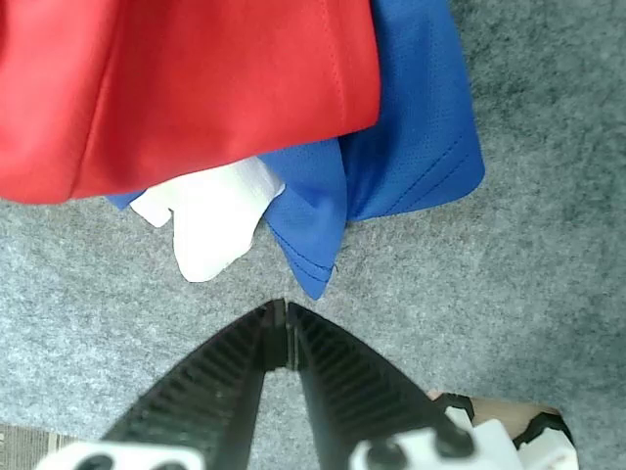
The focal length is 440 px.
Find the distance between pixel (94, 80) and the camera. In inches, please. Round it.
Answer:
4 inches, roughly.
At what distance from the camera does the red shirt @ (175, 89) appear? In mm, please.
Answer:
113 millimeters.
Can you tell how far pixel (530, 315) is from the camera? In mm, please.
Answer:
The depth is 222 millimeters.
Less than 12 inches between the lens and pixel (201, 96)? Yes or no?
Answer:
Yes.
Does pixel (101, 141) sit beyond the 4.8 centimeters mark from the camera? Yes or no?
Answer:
Yes.
